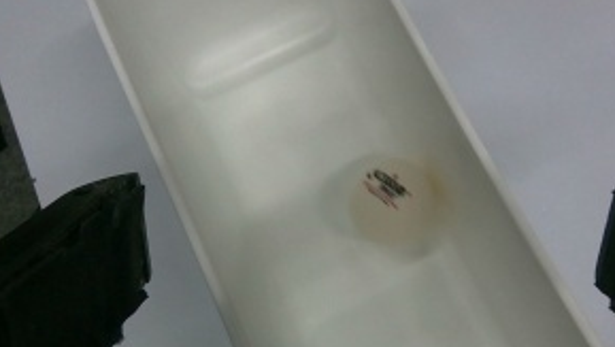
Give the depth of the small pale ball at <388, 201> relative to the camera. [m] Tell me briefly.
Estimated at 0.234 meters.

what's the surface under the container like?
a plain, pale surface

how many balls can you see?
just one

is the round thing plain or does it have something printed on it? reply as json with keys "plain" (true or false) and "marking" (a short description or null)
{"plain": false, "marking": "small dark and reddish print"}

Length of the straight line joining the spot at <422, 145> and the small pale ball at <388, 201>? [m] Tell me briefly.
Somewhere around 0.033 meters.

